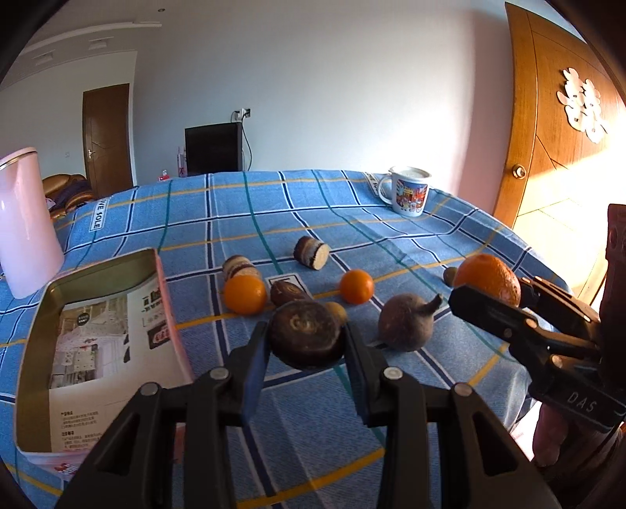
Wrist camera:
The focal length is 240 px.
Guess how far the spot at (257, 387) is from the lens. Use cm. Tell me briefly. Measured from the camera, the spot at (257, 387) is 8.4 centimetres away.
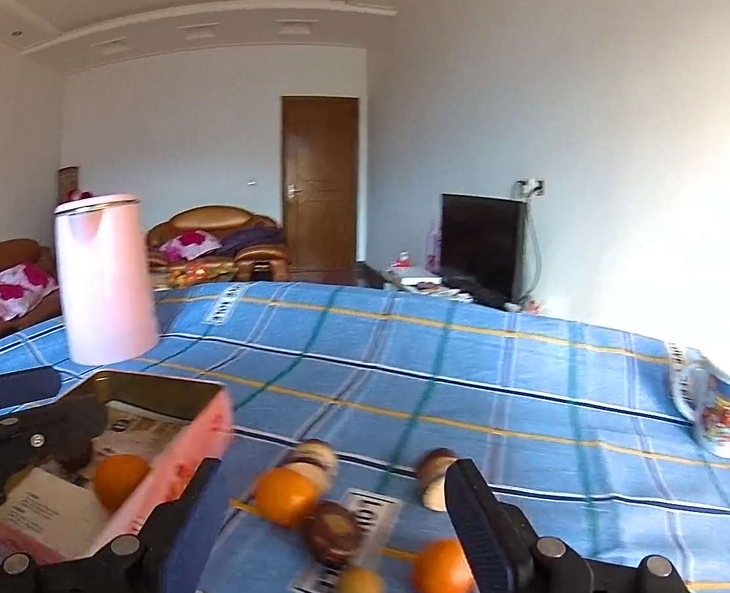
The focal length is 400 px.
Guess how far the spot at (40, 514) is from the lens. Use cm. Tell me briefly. Measured from the camera, the spot at (40, 514) is 18.2 centimetres away.
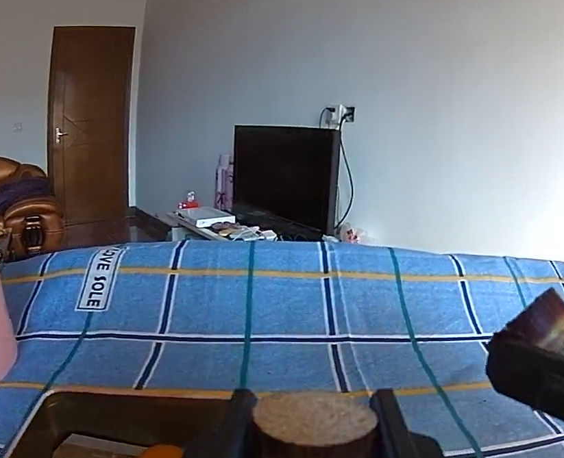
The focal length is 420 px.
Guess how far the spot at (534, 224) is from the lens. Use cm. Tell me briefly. Measured from the camera, the spot at (534, 224) is 116.1 centimetres away.
